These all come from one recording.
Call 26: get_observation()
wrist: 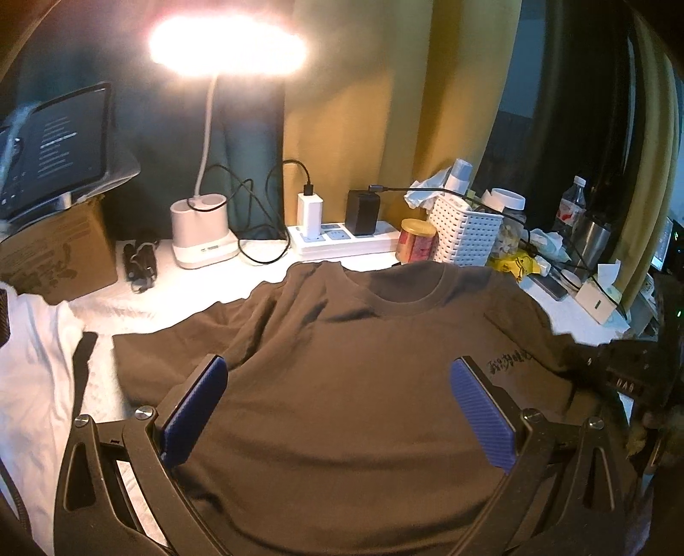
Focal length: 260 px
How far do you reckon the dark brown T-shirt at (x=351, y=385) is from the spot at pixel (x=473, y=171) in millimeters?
375
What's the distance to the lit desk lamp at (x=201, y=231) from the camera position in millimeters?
346
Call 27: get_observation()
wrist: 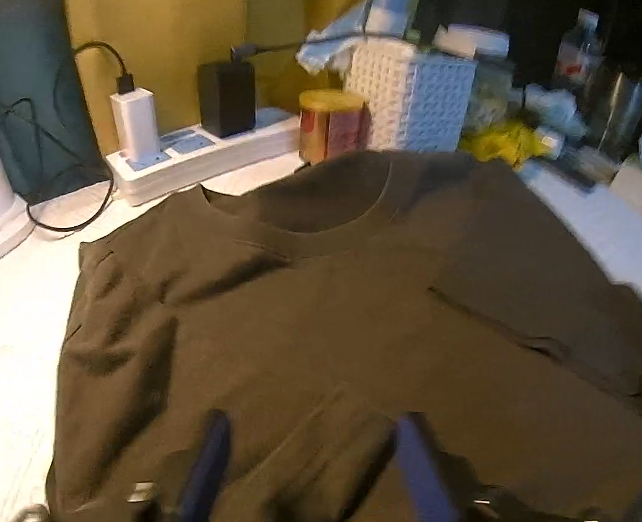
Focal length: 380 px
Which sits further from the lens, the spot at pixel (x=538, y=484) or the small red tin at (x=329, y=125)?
small red tin at (x=329, y=125)
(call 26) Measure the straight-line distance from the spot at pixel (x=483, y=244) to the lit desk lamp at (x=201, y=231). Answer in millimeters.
430
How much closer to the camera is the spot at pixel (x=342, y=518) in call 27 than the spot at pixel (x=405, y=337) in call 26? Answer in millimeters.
149
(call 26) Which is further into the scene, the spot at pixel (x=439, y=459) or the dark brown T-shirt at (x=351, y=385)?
dark brown T-shirt at (x=351, y=385)
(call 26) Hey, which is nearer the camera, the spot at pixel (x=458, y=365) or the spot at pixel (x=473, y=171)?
spot at pixel (x=458, y=365)
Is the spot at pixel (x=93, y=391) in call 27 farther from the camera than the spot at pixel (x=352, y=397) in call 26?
No
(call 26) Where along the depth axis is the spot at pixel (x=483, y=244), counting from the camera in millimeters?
367
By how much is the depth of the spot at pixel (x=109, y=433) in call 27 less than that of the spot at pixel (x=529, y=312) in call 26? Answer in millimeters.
167
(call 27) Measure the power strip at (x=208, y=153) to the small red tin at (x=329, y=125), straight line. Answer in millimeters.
104
